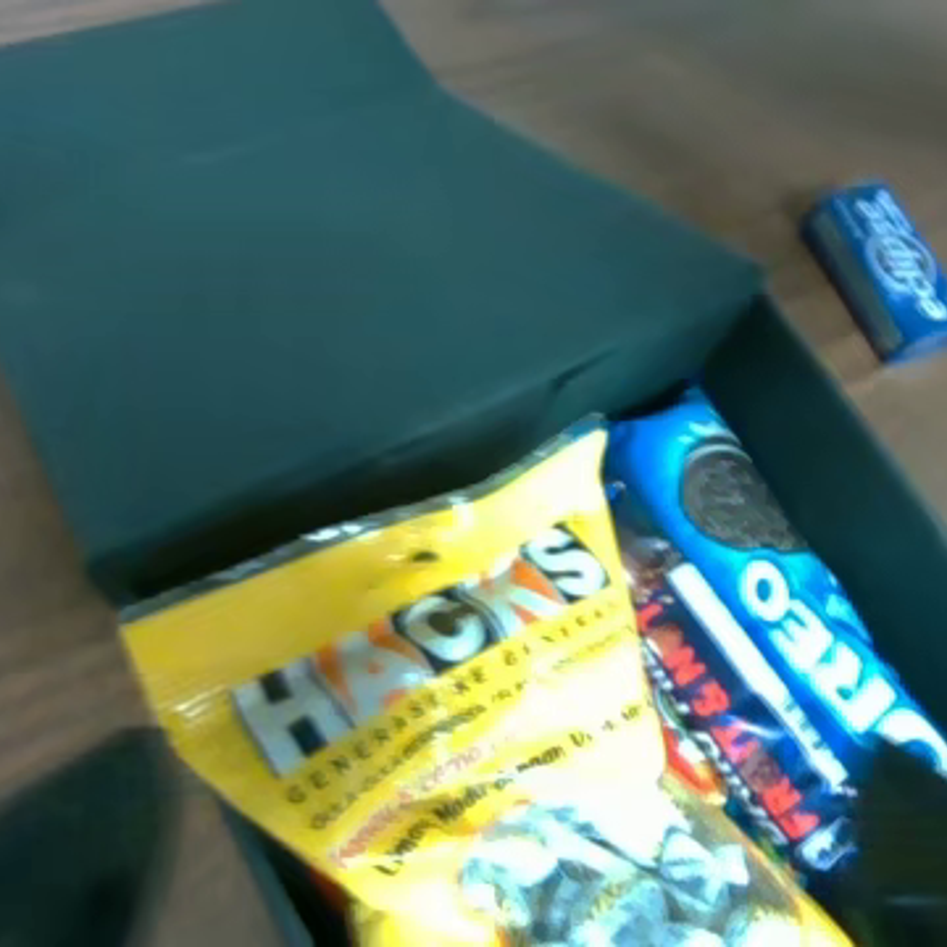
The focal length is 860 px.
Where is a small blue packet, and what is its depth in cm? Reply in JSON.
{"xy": [890, 264], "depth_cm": 35.5}
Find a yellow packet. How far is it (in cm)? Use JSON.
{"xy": [443, 711], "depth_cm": 17.7}
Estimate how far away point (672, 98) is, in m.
0.399
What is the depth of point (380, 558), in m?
0.180
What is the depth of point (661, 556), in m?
0.254
